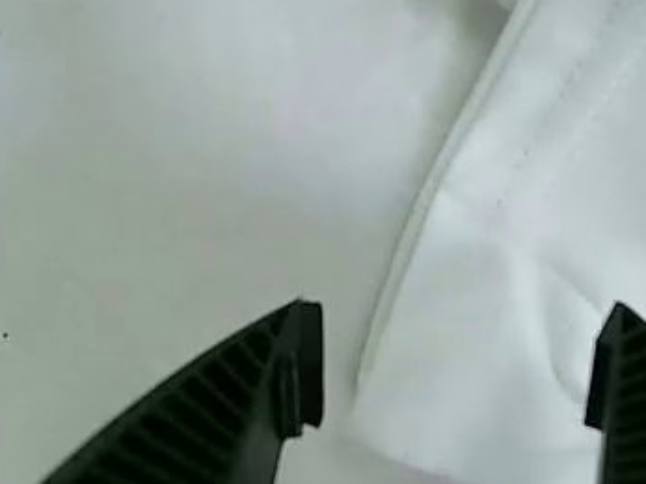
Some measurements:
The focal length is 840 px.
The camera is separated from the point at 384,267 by 6.7 inches.
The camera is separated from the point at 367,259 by 6.8 inches.
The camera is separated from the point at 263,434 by 4.4 inches.
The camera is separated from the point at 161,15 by 7.1 inches.
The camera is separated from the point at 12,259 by 8.1 inches.
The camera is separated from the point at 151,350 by 7.7 inches.
